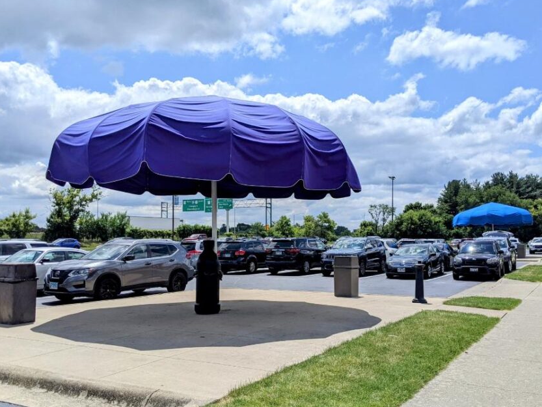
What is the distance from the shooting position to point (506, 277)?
20507mm

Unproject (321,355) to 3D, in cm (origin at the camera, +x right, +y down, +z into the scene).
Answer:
(68, 202, 692)

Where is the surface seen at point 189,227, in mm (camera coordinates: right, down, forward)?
(-10497, 3130, 68351)

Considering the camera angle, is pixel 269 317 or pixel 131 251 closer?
pixel 269 317

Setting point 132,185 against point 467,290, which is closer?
point 132,185

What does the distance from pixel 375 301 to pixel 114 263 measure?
703cm

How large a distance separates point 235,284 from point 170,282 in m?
4.09

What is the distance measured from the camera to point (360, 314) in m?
10.7

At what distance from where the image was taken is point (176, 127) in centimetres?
867

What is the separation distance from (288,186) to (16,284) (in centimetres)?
531

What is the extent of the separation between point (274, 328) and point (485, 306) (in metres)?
5.64

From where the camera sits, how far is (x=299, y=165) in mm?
9200

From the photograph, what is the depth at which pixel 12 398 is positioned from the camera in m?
5.67

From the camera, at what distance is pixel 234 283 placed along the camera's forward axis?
20.1m

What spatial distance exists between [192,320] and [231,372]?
4.01m

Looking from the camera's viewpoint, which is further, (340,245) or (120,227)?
(120,227)

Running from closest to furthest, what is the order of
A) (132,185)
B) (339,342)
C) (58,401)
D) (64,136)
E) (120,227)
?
1. (58,401)
2. (339,342)
3. (64,136)
4. (132,185)
5. (120,227)

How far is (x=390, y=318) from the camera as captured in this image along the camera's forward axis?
10.3m

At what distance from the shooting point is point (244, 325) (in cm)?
944

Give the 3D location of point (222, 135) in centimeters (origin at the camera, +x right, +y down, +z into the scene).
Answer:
(-80, -111, 867)

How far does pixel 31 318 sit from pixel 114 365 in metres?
4.25

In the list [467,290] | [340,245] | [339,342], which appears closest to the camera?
[339,342]

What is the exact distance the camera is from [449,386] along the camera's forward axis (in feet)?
18.6
